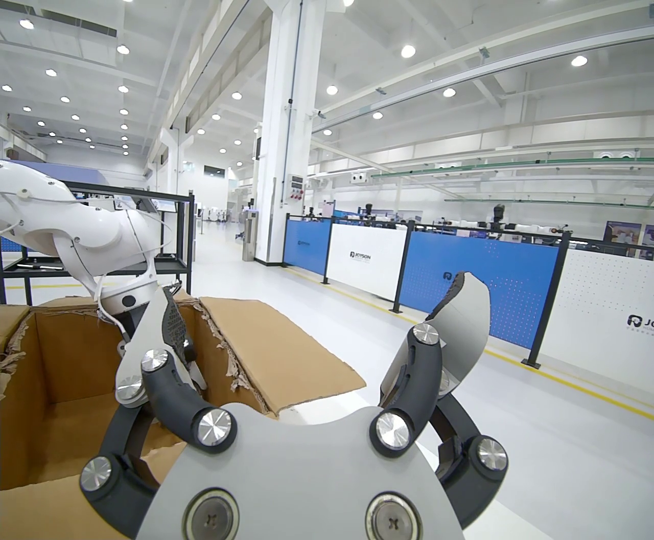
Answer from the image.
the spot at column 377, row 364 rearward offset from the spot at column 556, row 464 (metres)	0.76
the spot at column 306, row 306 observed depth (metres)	2.86
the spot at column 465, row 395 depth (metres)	1.56
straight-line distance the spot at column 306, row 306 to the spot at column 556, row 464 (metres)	2.26
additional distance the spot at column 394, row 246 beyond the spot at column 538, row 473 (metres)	2.16
